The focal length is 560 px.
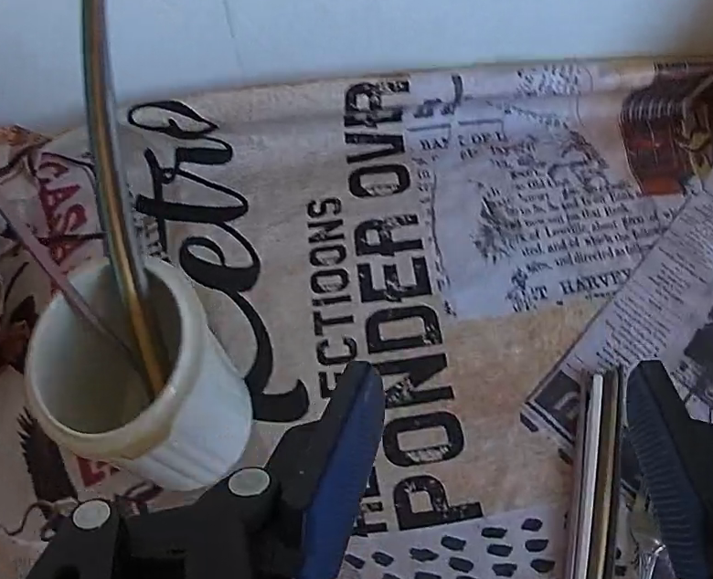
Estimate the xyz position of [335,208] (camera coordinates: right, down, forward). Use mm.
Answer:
(-15, -52, 366)

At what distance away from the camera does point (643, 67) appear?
1.120 ft

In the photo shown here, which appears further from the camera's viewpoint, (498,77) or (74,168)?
(74,168)

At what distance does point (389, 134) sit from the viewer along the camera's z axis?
1.287ft

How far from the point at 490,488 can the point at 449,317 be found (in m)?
0.10

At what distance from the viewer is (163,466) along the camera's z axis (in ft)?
0.78

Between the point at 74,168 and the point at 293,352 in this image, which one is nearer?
the point at 293,352

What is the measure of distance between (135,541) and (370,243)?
28.2 centimetres

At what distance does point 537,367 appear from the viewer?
11.61 inches

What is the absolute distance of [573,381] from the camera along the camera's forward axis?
28.8 cm

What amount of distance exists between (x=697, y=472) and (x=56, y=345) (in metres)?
0.25

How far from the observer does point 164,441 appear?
0.676ft

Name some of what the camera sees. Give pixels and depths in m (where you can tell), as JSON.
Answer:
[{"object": "cup", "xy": [141, 394]}, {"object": "loose utensils", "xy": [598, 559], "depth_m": 0.234}]

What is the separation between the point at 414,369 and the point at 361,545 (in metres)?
0.10

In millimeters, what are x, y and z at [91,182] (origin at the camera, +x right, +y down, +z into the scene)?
(-208, -74, 394)

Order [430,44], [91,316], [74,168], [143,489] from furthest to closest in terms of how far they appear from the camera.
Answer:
[74,168], [430,44], [143,489], [91,316]

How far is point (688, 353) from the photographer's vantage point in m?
0.28

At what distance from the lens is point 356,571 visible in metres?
0.25
